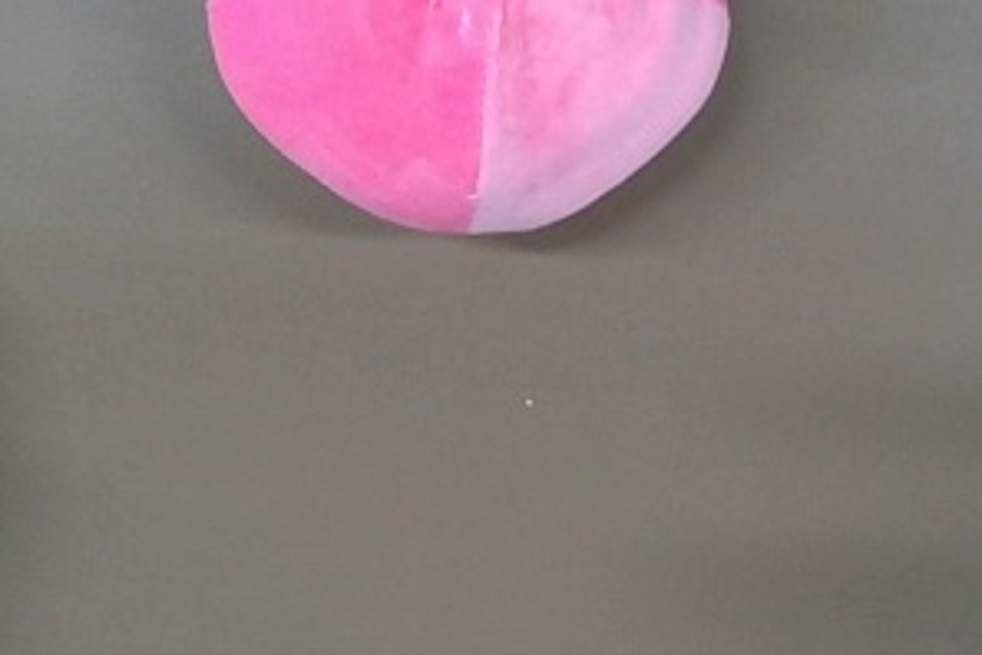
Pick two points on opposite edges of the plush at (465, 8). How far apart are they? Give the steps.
Actual span: about 18.1 cm
Endpoints: (209, 8), (725, 8)
Span in the image = 725 - 209 = 516 px
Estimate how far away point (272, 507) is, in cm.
58.3
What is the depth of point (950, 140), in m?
0.540
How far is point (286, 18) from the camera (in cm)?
42.2
